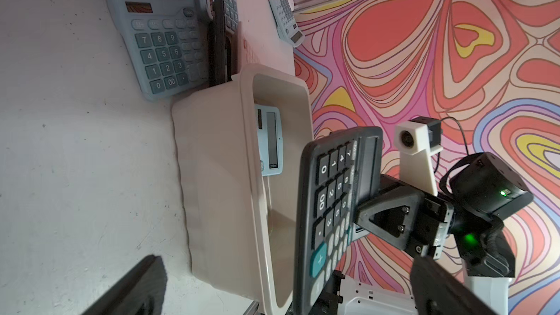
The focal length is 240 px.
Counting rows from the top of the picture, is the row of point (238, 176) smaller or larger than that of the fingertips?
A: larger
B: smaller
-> B
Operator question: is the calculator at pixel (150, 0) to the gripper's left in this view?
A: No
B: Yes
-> B
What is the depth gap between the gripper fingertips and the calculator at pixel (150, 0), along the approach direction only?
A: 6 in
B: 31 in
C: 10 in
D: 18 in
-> C
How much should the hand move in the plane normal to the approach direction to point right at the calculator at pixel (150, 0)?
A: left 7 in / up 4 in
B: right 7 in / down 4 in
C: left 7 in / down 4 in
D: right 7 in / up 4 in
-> A
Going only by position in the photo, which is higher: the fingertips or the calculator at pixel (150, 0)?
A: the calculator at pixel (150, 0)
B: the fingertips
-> A
